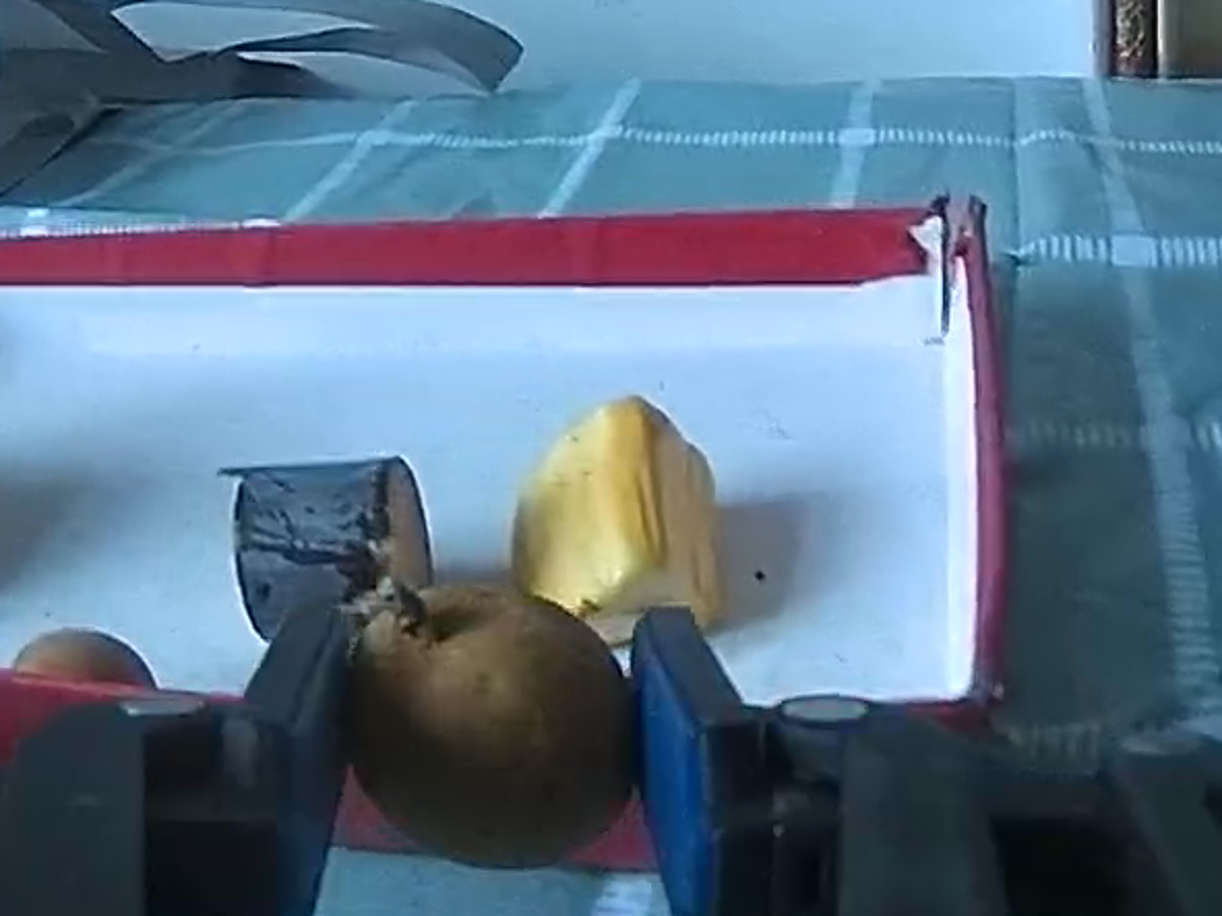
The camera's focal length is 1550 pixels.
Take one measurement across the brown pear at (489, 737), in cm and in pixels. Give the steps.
True size ≈ 2.4 cm
Edge pixels: (489, 584), (489, 865)
Size in the image = 865 - 584 = 281 px
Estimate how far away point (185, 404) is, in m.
0.389
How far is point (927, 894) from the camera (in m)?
0.072
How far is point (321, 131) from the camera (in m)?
0.611
